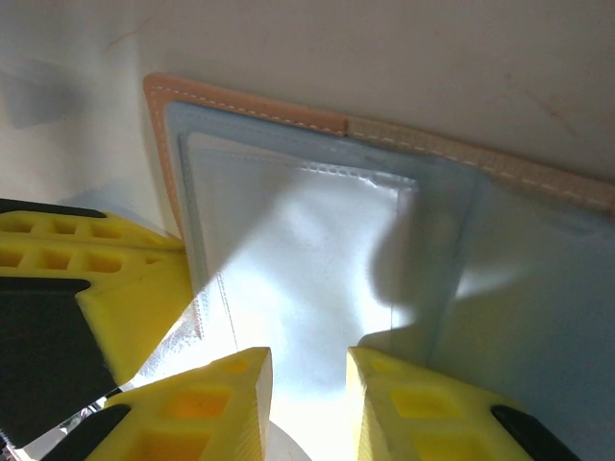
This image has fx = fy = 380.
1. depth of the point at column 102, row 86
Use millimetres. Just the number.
119
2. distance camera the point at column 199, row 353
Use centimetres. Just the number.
15.5
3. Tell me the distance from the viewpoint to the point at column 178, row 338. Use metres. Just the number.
0.159
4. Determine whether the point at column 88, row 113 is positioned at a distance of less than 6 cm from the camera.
No.
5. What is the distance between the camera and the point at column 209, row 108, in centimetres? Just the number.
9.3
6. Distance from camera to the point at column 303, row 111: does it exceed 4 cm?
Yes.
